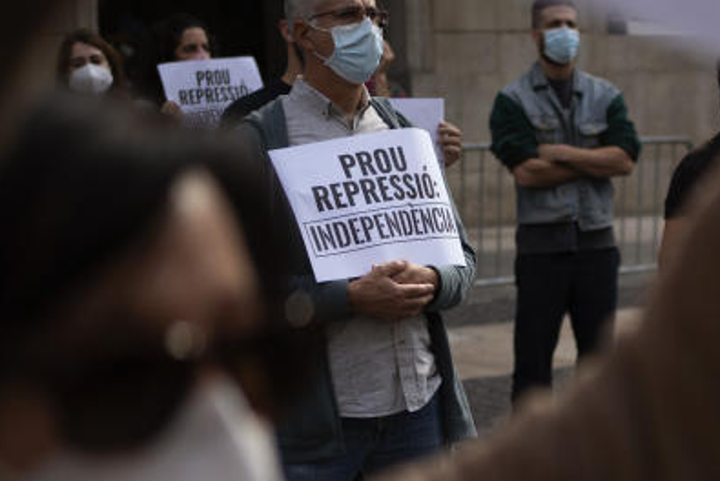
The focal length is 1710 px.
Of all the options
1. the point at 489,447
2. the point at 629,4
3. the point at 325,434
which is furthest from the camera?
the point at 325,434

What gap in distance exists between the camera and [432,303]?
4119 mm

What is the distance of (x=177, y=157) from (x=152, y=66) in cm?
906

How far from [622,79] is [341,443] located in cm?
1307

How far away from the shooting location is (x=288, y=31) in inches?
171

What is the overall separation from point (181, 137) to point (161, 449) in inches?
8.3

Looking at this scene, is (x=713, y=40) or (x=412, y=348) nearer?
(x=713, y=40)

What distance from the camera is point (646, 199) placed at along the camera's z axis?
587 inches

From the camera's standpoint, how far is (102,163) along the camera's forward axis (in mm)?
1045

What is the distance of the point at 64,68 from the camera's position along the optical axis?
24.7 feet

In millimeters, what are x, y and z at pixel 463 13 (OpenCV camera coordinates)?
(962, -2098, 15843)

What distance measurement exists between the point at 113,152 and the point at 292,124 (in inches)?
126

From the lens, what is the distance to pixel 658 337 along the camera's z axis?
4.56 feet

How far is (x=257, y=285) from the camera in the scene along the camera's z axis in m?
1.16

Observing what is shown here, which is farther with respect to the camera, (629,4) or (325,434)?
(325,434)

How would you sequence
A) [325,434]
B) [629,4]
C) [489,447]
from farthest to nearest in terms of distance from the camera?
[325,434] → [489,447] → [629,4]

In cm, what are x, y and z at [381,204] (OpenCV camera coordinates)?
(5, -8, 407)

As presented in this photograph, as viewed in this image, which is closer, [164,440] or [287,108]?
[164,440]

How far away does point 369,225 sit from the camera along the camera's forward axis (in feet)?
13.3

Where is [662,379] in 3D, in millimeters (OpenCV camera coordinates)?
(245, 113, 1374)

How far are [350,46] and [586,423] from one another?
2879mm

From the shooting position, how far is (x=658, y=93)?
16.9 m

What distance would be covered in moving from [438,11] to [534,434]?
47.7 feet
